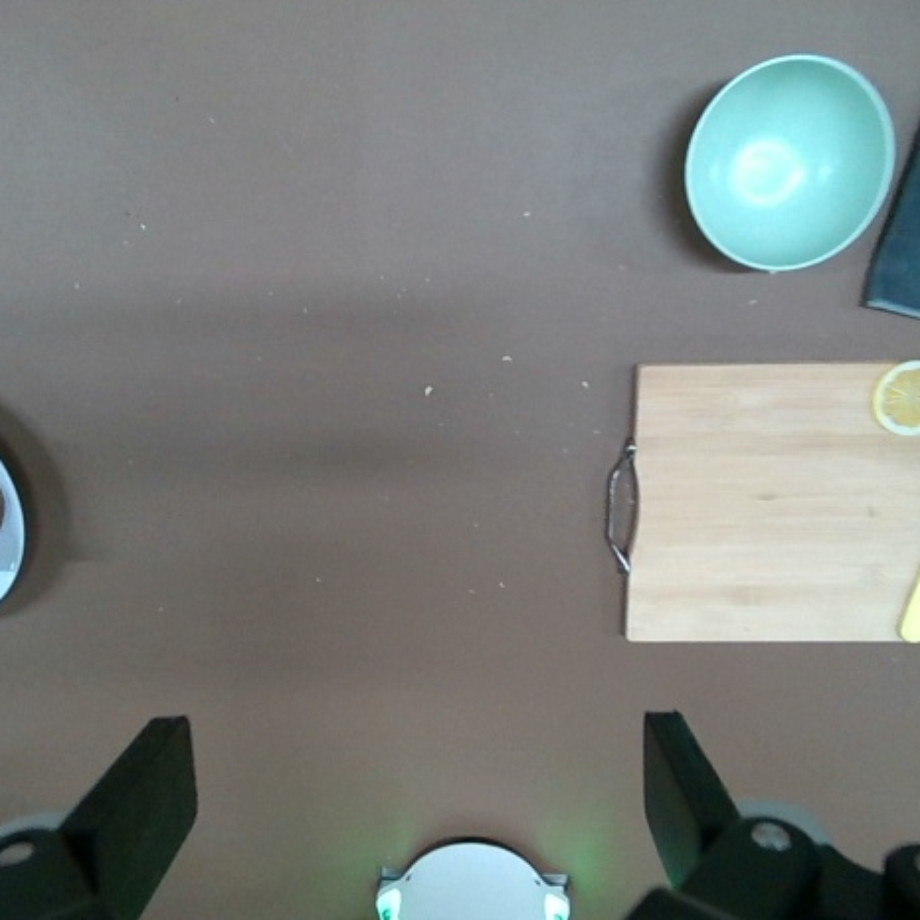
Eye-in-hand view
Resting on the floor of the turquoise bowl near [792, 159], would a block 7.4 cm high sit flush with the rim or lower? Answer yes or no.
No.
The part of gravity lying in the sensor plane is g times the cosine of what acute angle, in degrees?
72°.
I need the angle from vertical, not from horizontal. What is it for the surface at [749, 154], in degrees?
84°.
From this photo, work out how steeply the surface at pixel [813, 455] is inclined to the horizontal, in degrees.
0°.
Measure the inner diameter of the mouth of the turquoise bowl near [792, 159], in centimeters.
12.4 cm.
